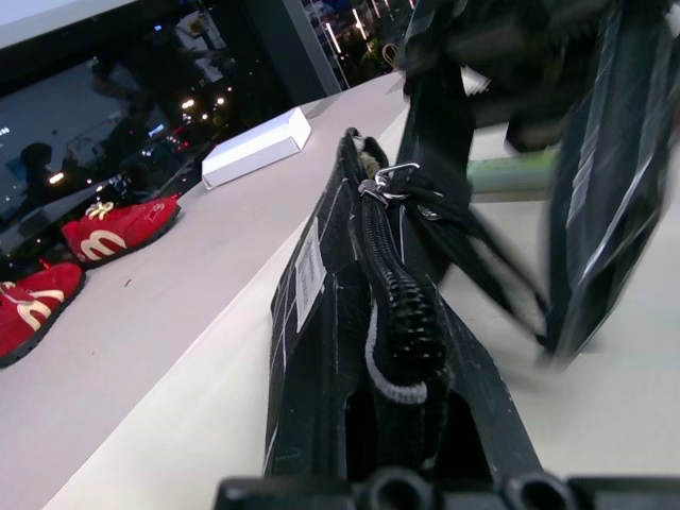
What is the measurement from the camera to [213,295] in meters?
0.344

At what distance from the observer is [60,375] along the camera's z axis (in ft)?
1.167

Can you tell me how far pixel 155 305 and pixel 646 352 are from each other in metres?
0.363

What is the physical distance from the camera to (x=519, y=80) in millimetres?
127

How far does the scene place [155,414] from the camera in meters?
0.249

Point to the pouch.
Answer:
(318, 318)

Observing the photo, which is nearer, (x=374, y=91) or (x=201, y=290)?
(x=201, y=290)

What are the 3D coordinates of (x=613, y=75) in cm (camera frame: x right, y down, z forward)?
(5.9, -3.9, 8.8)

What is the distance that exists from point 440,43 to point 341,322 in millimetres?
100

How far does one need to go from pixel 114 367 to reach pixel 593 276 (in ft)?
1.107

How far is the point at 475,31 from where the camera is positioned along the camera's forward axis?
0.118 meters

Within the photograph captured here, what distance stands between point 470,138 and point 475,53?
0.026 meters

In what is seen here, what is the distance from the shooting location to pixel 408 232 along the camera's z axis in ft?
0.322

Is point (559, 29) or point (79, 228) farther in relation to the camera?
point (79, 228)

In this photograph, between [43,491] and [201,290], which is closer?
[43,491]

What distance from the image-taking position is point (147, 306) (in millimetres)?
390

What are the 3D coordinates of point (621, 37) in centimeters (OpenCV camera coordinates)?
(6.2, -4.8, 9.0)

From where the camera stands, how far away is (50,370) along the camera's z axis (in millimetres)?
374
